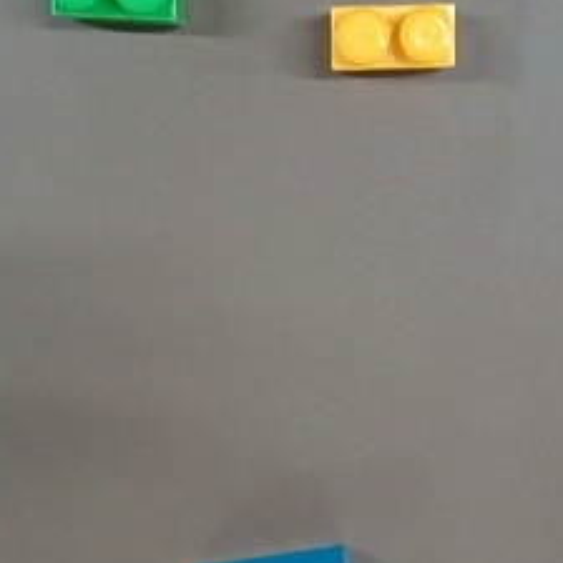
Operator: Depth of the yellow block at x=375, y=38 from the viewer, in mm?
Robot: About 475 millimeters.
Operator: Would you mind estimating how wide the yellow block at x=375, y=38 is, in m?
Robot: About 0.031 meters.
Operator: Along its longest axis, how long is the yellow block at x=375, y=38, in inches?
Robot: About 2.3 inches.
